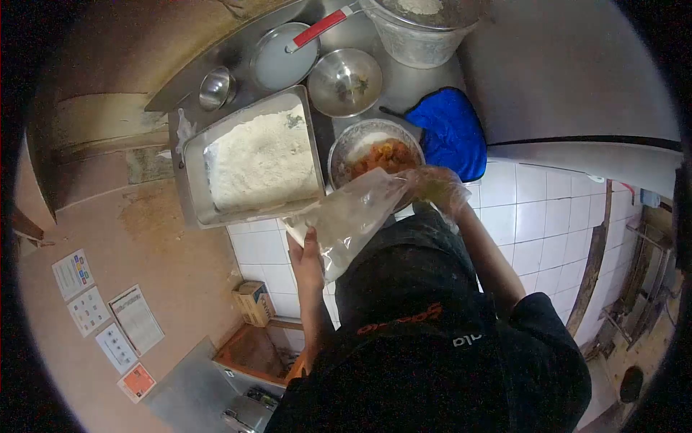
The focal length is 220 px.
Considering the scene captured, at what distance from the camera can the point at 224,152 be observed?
2.194 feet

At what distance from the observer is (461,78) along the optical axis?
18.33 inches

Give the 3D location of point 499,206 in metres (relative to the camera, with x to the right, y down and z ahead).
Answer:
(1.033, -0.086, 1.325)

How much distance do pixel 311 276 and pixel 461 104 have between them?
557mm

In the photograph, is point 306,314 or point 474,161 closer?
point 306,314

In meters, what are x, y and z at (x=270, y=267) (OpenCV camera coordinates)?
(-0.774, 0.457, 1.944)

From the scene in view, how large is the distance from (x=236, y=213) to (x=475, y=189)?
4.593 ft

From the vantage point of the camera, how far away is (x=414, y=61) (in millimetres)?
431

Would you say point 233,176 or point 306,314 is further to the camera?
point 233,176

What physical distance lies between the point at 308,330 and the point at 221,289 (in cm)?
173.8

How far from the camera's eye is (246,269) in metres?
1.95

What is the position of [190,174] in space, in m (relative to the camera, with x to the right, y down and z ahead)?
(-0.608, -0.164, 0.653)

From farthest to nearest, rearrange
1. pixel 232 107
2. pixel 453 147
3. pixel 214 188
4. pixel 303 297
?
pixel 214 188
pixel 232 107
pixel 453 147
pixel 303 297

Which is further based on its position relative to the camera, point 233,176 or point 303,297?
point 233,176

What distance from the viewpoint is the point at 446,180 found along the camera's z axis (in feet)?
1.25

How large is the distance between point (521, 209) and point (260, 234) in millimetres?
2150

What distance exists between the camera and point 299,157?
2.019 feet

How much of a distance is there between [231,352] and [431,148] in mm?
2196

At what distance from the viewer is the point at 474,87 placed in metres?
0.46

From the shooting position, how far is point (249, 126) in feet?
1.98

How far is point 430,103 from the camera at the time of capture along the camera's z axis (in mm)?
500

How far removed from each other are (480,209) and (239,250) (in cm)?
207.3

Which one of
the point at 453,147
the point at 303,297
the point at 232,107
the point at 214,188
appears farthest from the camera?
the point at 214,188
